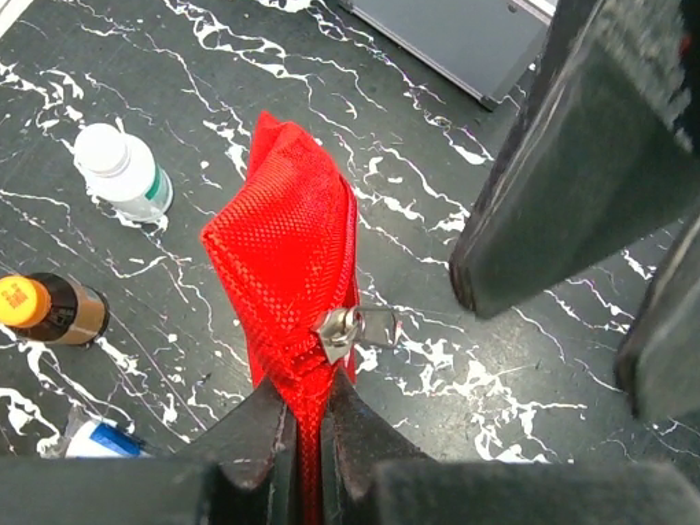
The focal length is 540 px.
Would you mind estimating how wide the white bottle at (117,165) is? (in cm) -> 4.4 centimetres
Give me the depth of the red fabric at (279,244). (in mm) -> 93 millimetres
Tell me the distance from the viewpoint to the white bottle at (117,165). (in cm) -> 32.1 centimetres
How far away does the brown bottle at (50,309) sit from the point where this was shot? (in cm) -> 32.0 centimetres
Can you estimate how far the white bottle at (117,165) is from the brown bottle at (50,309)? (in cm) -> 9.5 centimetres
